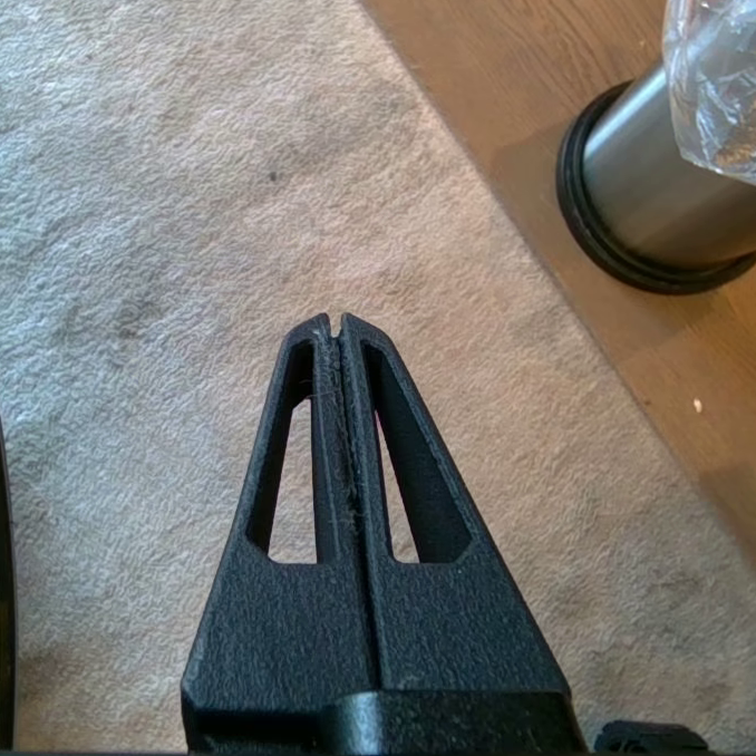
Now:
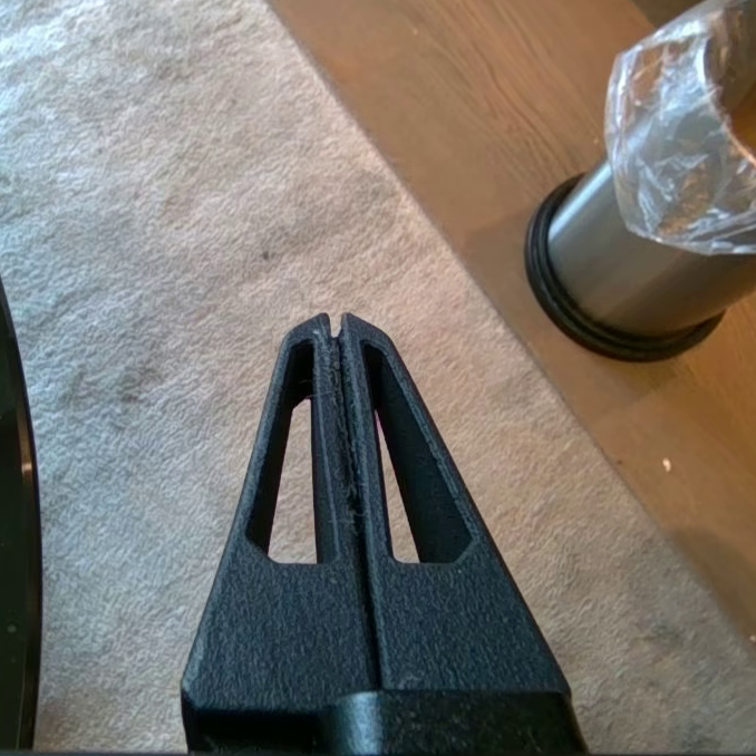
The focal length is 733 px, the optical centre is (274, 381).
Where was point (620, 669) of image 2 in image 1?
[635, 615]
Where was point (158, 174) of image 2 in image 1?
[155, 84]
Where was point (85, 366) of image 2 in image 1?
[79, 299]
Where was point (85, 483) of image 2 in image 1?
[82, 424]
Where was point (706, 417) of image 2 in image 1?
[742, 354]
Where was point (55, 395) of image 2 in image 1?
[48, 330]
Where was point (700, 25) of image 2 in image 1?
out of view
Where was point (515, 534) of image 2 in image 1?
[533, 478]
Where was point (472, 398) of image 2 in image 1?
[493, 334]
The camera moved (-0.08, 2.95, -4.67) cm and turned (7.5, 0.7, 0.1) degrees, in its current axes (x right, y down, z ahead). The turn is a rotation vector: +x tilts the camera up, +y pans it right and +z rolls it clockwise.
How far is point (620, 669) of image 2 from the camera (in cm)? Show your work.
Same point in image 1: (635, 615)
Lens distortion: small
With the camera's turn undone = (635, 615) rotated by (-7.5, -0.7, -0.1) degrees = (643, 723)
Parallax in y = 723 - 669 = 54 px
Pixels from centre = 723 - 381 = 342 px
Depth = (focal length * move down - pixels from centre * move ahead) / parallax = (733 * 2.95 - 342 * (-4.67)) / 54 = (2162.35 - (-1597.14)) / 54 = 3759.49 / 54 = 69.6 cm
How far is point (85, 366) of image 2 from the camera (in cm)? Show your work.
Same point in image 1: (79, 299)
Lens distortion: small
With the camera's turn undone = (79, 299) rotated by (-7.5, -0.7, -0.1) degrees = (71, 396)
Parallax in y = 396 - 366 = 30 px
Pixels from centre = 396 - 381 = 15 px
Depth = (focal length * move down - pixels from centre * move ahead) / parallax = (733 * 2.95 - 15 * (-4.67)) / 30 = (2162.35 - (-70.05)) / 30 = 2232.4 / 30 = 74.4 cm
